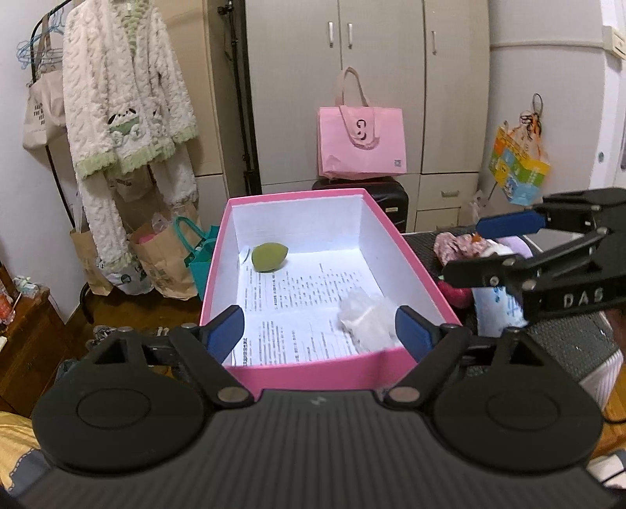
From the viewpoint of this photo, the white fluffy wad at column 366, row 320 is three hundred six millimetres away.
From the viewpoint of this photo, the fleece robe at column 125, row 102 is six hundred sixty millimetres away.
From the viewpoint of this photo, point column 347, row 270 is four hundred thirty-seven millimetres away.
